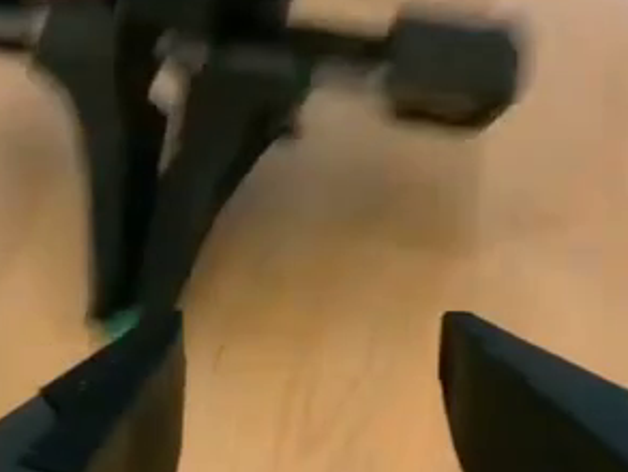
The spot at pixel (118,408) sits 7.1 centimetres from the camera.
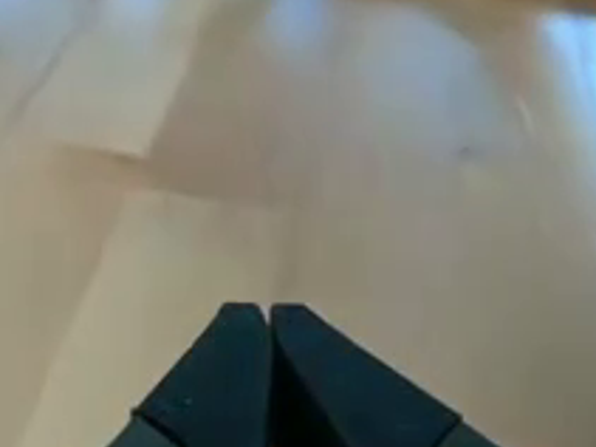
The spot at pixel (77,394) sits 20.4 centimetres from the camera.
